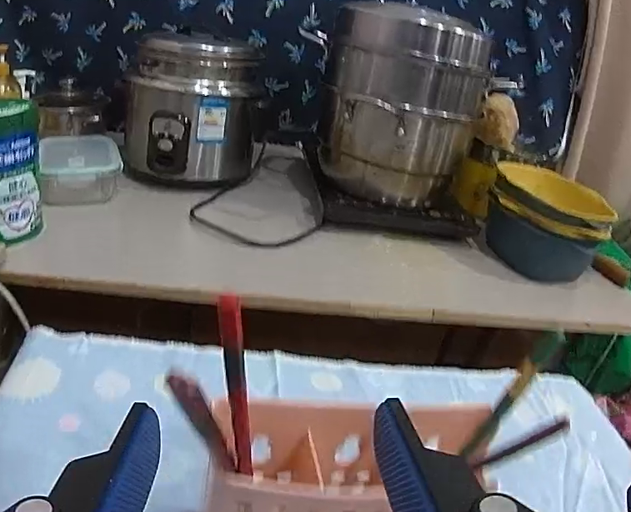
Estimate how far from the lens the spot at pixel 443,25 is.
A: 706mm
B: 312mm
C: 470mm
D: 208mm
=> A
The spot at pixel 350,200 is less than 1000mm from camera, true?
A: Yes
B: No
=> A
Distance from camera: which is greater, the spot at pixel 312,284 or the spot at pixel 117,83?
A: the spot at pixel 312,284
B: the spot at pixel 117,83
=> B
Please report the distance between the lens and the spot at pixel 424,221.
A: 1291mm
B: 559mm
C: 849mm
=> C
Please report the distance between the lens and the spot at pixel 78,203.
A: 749mm
B: 1523mm
=> A
Find the distance between the spot at pixel 445,305 and the camera.
A: 407mm
B: 690mm
=> B
